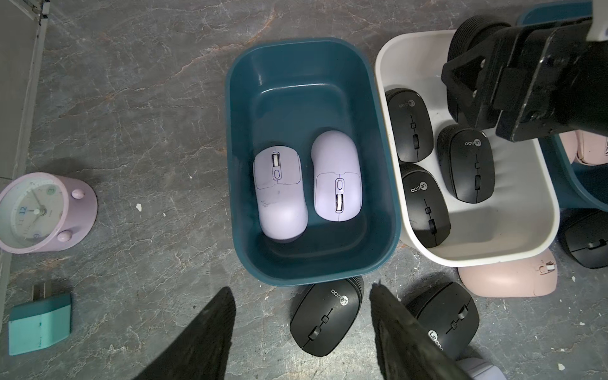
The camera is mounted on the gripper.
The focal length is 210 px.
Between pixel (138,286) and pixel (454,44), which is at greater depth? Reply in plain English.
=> I think pixel (138,286).
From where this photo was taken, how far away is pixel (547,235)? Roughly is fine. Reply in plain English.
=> It's about 0.21 m away.
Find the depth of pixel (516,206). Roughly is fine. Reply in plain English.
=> Looks like 0.25 m.
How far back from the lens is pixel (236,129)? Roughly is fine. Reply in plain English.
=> Looks like 0.24 m.
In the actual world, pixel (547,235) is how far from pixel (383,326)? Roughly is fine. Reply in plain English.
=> Looks like 0.25 m.
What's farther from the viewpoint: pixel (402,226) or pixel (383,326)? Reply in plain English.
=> pixel (402,226)
